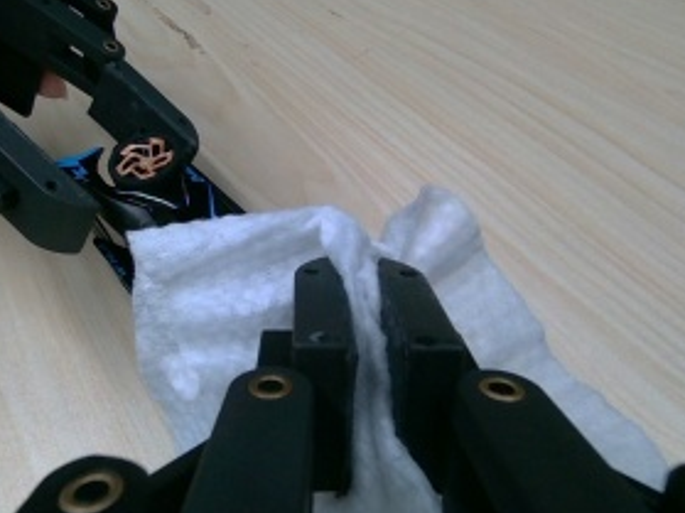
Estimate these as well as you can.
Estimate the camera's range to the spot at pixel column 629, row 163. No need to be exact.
9 inches
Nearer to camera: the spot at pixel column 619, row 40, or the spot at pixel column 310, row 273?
the spot at pixel column 310, row 273
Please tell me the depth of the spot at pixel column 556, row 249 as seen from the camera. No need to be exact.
8 inches
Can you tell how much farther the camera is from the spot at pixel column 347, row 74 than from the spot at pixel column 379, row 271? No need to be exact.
7 inches
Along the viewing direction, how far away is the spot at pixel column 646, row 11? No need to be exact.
12 inches
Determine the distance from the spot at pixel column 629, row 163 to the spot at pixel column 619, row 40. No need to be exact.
4 inches
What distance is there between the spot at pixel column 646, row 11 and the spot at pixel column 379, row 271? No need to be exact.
12 inches
